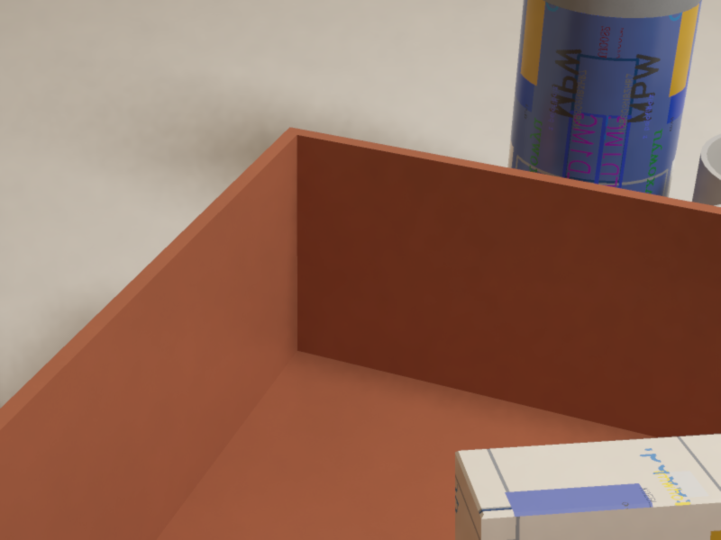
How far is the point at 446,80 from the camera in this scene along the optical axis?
932 mm

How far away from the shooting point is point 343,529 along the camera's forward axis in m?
0.522

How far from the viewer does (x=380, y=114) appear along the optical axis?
87.8 cm

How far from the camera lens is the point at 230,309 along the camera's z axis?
1.763ft

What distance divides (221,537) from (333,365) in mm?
128

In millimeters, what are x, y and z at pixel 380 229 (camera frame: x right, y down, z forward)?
(9, -18, 577)

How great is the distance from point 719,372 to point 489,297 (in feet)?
0.342

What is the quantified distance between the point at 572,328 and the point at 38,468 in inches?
9.97

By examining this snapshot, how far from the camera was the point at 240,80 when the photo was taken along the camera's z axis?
92.3 cm

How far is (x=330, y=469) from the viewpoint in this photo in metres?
0.554

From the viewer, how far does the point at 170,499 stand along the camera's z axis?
1.705ft

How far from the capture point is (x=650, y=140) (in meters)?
0.645

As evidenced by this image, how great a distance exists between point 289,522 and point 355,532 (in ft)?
0.090

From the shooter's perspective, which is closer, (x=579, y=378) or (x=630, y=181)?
(x=579, y=378)

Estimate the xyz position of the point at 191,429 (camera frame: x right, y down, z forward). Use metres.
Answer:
(-0.069, 0.066, 0.525)

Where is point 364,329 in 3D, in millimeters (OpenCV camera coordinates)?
(2, 28, 608)

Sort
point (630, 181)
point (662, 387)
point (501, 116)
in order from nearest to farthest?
point (662, 387) < point (630, 181) < point (501, 116)

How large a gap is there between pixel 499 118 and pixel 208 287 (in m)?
0.414

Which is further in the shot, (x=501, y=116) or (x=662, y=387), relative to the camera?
(x=501, y=116)

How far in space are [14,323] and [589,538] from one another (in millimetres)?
397

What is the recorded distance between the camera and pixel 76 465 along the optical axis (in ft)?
1.433

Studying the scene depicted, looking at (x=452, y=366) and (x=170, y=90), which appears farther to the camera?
(x=170, y=90)

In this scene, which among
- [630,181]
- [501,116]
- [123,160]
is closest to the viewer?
[630,181]
